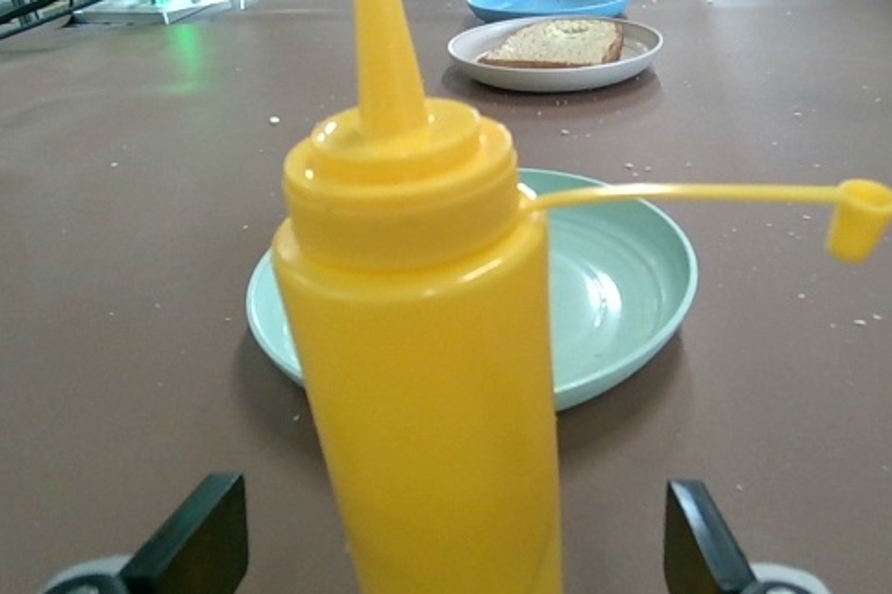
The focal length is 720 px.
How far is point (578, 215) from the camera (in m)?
0.383
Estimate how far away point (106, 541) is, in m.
0.230
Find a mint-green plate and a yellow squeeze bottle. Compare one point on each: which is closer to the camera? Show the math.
Mint-green plate: pixel (622, 259), depth ≈ 34.8 cm
Yellow squeeze bottle: pixel (408, 248), depth ≈ 10.4 cm
Compare the depths: 10.4 < 34.8
Closer: yellow squeeze bottle
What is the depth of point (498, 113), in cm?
57.5
